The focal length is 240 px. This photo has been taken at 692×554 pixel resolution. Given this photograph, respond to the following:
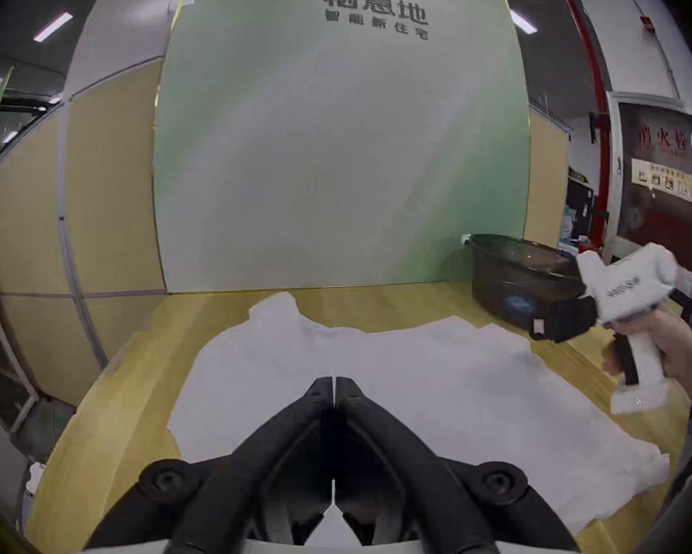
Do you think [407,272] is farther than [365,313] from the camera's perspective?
Yes

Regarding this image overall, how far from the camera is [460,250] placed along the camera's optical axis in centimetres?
67.1

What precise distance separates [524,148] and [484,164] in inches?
8.66

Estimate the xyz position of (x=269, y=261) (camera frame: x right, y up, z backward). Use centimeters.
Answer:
(-18.7, 3.8, -56.5)

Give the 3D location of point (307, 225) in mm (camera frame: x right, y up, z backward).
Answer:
(-91, 122, -557)

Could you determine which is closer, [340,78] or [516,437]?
[516,437]

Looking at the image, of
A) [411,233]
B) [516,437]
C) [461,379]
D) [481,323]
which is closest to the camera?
[516,437]

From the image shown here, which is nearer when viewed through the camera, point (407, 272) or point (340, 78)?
point (340, 78)

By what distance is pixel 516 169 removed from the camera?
0.614 m

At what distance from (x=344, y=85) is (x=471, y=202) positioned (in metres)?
0.470

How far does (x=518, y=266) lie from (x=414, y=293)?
0.900ft

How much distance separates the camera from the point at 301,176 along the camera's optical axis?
1.684 feet

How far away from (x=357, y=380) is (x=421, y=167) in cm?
52.5

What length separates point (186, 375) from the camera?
297 millimetres

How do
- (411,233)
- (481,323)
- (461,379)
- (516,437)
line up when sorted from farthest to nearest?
(411,233)
(481,323)
(461,379)
(516,437)

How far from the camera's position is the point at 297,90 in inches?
17.24

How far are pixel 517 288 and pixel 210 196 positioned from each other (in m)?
0.705

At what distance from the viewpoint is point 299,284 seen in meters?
0.603

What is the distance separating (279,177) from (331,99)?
228 millimetres

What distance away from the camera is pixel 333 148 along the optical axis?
506 mm

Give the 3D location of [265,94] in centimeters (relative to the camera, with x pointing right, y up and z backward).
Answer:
(-17.8, 41.9, -42.6)

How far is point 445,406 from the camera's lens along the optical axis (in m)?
0.272

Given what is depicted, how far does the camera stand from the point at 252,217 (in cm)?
52.1
